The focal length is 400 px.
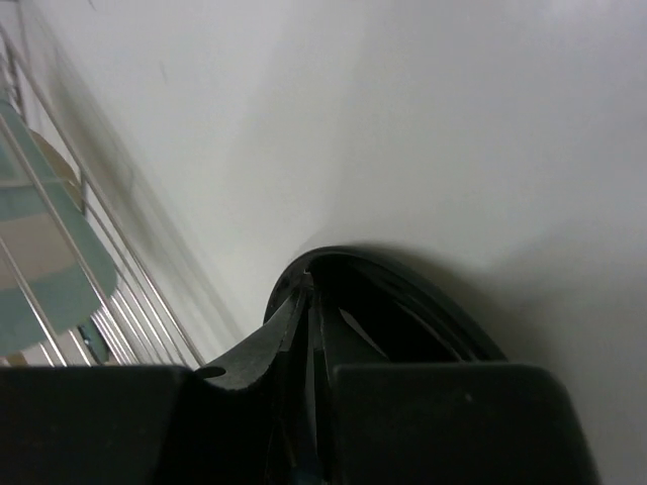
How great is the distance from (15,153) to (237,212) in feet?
0.53

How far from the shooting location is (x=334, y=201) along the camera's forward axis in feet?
0.43

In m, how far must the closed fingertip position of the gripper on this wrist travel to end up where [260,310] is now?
0.06

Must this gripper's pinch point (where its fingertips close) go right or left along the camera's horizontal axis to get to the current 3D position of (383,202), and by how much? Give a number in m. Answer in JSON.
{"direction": "right", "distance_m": 0.022}

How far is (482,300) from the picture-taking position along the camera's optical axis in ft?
0.34

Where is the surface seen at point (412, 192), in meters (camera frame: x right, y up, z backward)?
(0.024, 0.014, -0.108)

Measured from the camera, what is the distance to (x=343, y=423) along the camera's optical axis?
0.03 metres

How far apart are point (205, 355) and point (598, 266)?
261mm

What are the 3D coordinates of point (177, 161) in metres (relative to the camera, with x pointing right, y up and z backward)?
(-0.075, 0.043, -0.201)

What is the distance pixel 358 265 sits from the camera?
12.4 centimetres

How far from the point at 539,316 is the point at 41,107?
0.42 metres

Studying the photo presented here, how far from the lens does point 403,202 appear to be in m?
0.11

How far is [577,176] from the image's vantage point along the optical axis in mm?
79

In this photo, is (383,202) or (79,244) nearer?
(383,202)

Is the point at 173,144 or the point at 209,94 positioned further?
the point at 173,144

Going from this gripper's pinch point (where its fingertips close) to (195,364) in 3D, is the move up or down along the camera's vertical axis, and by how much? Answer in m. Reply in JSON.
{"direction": "down", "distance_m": 0.074}

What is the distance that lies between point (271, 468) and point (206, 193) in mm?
149

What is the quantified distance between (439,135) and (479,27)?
0.079 ft

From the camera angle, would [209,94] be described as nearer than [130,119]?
Yes

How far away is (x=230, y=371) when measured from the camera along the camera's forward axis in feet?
0.24

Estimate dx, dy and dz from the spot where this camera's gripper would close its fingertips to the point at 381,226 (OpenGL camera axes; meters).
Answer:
(0.022, 0.025, 0.029)

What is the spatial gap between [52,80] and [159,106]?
17.5cm

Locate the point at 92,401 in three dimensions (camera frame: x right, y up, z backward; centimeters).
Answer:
(-1.9, -1.3, -3.2)

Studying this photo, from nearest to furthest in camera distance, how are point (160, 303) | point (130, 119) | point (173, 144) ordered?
1. point (173, 144)
2. point (130, 119)
3. point (160, 303)

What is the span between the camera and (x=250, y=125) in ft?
0.48

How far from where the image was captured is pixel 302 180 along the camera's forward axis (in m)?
0.14

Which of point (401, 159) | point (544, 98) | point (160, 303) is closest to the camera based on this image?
point (544, 98)
